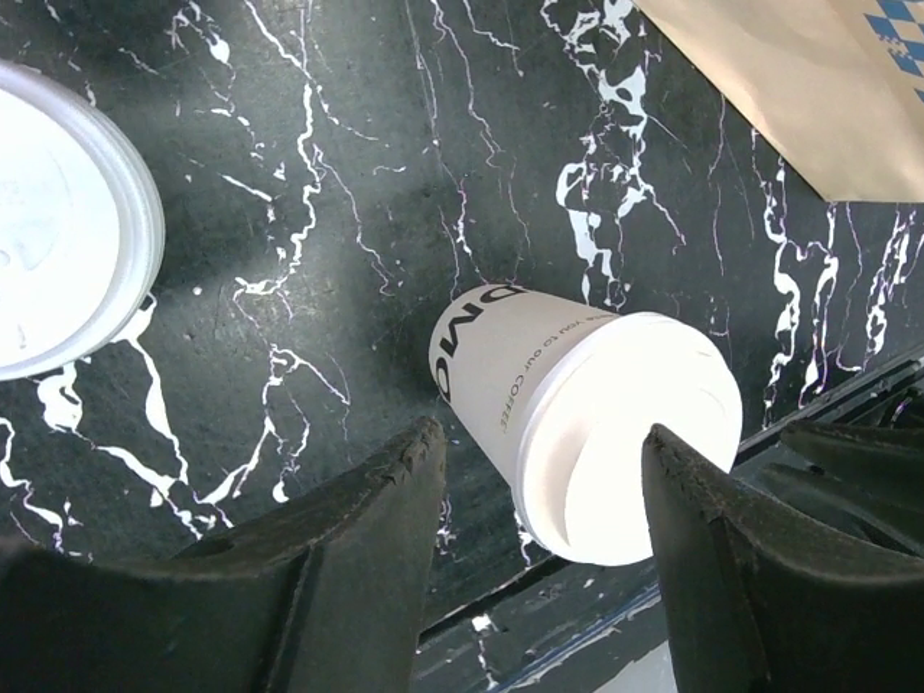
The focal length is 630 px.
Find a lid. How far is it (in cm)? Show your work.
Pixel: (54, 195)
Opposite edges: (56, 85), (56, 367)
Apparent size = 367 - 85 = 282 px
True size ~ 7.9 cm
Depth = focal length * true size / apparent size = 630 * 7.9 / 282 = 17.6 cm
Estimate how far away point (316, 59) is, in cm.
22.0
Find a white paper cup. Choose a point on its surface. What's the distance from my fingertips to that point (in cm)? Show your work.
Where the fingertips would meet: pixel (540, 427), depth ~ 14.9 cm
White paper cup: pixel (563, 374), depth ~ 18.3 cm
Ahead = object depth - fingertip depth = 18.3 - 14.9 = 3.4 cm
Right of the fingertips ~ 0.6 cm
Down from the fingertips ~ -1.1 cm
Total distance = sqrt(ahead**2 + right**2 + down**2) = sqrt(3.4**2 + 0.6**2 + (-1.1)**2) = 3.6 cm
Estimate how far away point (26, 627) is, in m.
0.03
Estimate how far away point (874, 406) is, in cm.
50.8
